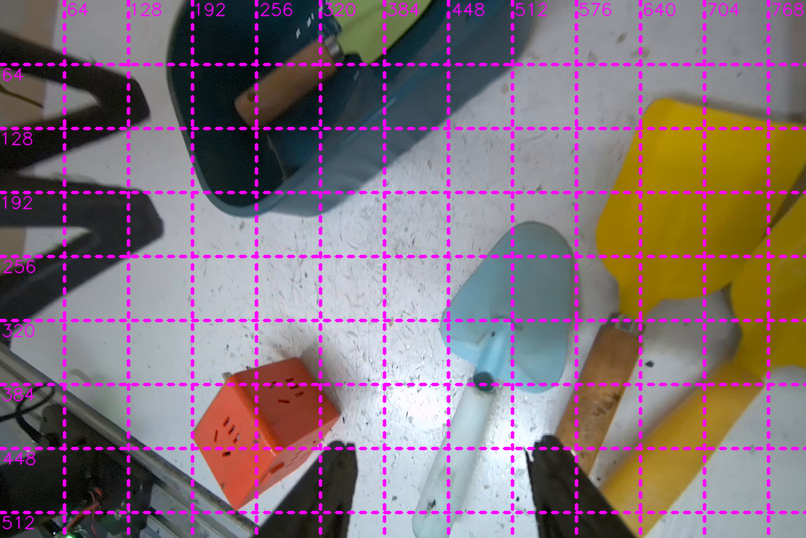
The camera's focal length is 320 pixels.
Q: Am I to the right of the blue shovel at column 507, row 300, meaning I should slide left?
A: No
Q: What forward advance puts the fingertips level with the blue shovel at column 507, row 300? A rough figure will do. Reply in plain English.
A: Something like 0.10 meters.
